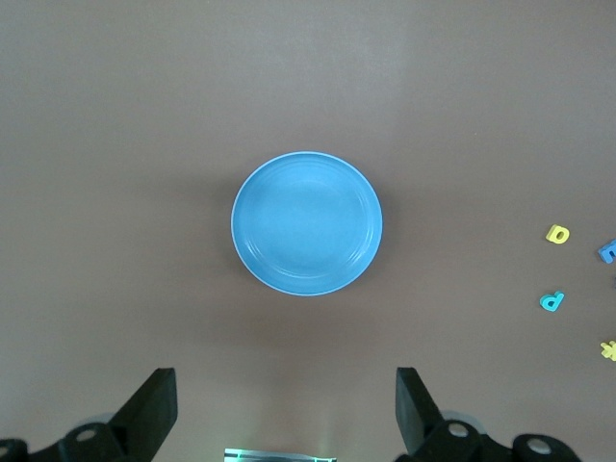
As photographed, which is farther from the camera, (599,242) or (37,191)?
(599,242)

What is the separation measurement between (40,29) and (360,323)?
0.557 metres

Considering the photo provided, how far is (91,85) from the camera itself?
0.454 metres

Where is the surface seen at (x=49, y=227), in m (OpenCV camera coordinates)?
(-0.360, -0.010, 0.510)

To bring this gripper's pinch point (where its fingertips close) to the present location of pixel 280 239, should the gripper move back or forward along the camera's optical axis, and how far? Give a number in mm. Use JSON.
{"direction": "forward", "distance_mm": 347}

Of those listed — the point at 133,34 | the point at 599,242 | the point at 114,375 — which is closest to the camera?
the point at 133,34

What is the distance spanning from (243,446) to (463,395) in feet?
1.247

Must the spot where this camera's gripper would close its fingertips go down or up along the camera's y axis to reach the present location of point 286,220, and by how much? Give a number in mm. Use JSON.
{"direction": "up", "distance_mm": 82}

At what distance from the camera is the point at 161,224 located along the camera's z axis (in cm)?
51.0

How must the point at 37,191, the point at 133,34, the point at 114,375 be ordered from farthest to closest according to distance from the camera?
the point at 114,375
the point at 37,191
the point at 133,34

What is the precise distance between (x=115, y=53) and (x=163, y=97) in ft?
0.234

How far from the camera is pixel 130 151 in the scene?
1.572 feet

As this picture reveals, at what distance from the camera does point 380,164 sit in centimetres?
48.9

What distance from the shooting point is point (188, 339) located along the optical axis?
56.7cm

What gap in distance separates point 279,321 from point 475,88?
0.414 metres

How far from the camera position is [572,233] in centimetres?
52.2

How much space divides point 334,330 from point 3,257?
486 mm

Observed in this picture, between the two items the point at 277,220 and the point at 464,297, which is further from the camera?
the point at 464,297

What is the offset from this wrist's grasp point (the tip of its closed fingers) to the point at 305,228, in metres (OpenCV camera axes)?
(0.003, -0.071, 0.344)

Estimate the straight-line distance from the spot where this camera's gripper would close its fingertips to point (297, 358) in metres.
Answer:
0.437

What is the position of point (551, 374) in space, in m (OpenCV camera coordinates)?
(0.390, 0.226, 0.599)

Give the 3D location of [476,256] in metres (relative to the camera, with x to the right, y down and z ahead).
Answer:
(0.237, 0.030, 0.531)

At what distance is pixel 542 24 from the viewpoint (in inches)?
17.31

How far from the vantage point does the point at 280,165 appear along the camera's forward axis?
0.475 m

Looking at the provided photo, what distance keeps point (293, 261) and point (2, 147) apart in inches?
15.87

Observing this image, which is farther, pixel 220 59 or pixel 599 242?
pixel 599 242

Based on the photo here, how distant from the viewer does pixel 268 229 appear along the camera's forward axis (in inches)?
19.96
